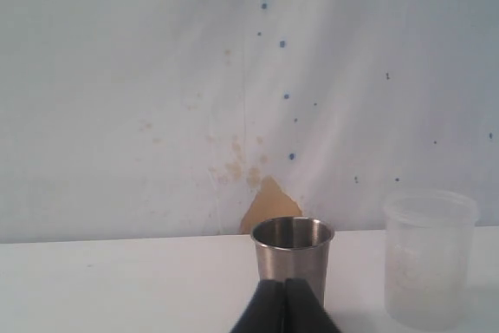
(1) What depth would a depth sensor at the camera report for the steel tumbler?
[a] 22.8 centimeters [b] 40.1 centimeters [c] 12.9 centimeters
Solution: [b]
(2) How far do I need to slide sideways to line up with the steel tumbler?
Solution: Right 1.5 centimeters.
